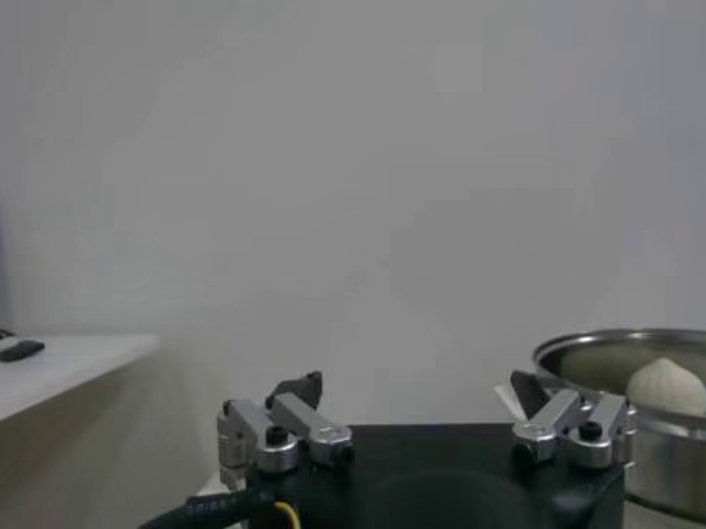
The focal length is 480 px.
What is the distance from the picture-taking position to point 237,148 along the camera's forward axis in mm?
690

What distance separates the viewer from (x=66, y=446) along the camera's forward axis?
29.07 inches

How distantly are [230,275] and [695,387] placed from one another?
0.579 metres

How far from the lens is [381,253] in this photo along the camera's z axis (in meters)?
0.682

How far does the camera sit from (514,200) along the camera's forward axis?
66.1 cm

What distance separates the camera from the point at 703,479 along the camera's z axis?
0.279 meters

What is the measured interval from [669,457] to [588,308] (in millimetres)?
402

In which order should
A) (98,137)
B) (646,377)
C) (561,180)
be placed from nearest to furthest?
(646,377) → (561,180) → (98,137)

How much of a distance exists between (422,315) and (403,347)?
5.4cm

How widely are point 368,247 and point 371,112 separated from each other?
190 millimetres

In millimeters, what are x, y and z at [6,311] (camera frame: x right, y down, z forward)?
(-507, 69, 732)

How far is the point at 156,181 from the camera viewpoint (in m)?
0.703

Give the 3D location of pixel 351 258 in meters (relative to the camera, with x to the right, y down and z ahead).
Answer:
(-0.001, -0.009, 0.686)

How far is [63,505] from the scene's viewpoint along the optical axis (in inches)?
29.35

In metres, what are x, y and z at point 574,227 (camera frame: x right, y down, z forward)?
(0.318, -0.052, 0.657)

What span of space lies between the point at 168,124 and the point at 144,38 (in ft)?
0.404

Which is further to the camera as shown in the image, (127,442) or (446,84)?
(127,442)

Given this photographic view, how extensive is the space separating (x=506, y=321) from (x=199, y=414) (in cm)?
47.6

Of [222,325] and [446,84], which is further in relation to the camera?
[222,325]

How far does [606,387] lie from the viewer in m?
0.484

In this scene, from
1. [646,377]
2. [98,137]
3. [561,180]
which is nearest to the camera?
[646,377]

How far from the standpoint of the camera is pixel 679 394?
399mm

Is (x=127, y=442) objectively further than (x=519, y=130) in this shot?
Yes
